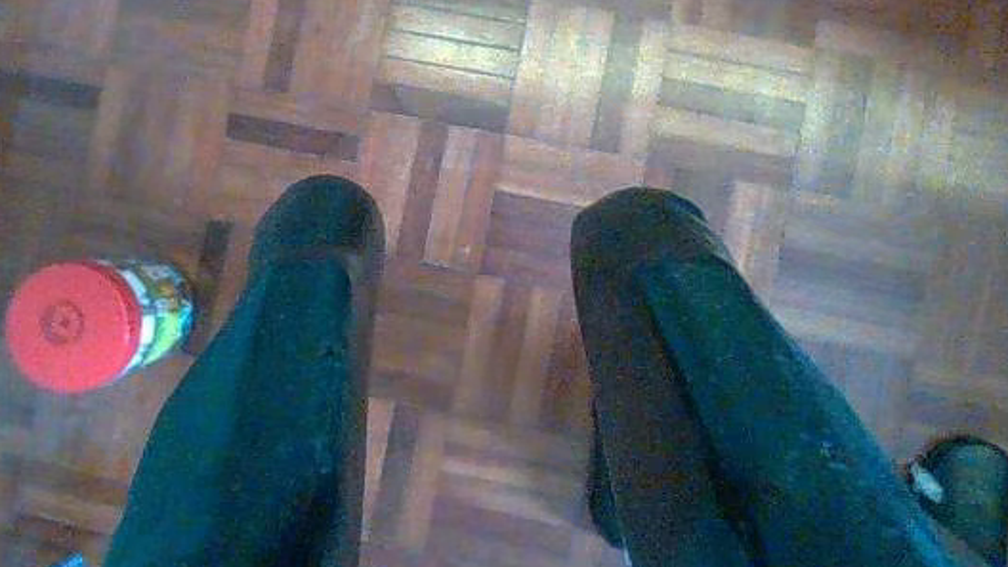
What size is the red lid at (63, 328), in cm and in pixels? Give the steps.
Actual size ≈ 9.3 cm
Edges: (6, 328), (138, 328)
Apparent size = 138 - 6 = 132 px
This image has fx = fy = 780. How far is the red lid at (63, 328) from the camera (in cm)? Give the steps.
Distance from the camera = focal length · actual size / apparent size = 780 · 9.3 / 132 = 55.0 cm
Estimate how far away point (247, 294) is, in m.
0.074
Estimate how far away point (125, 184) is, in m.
0.708
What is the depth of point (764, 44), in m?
0.658
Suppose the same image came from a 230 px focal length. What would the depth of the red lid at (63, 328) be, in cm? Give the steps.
Distance from the camera = focal length · actual size / apparent size = 230 · 9.3 / 132 = 16.2 cm
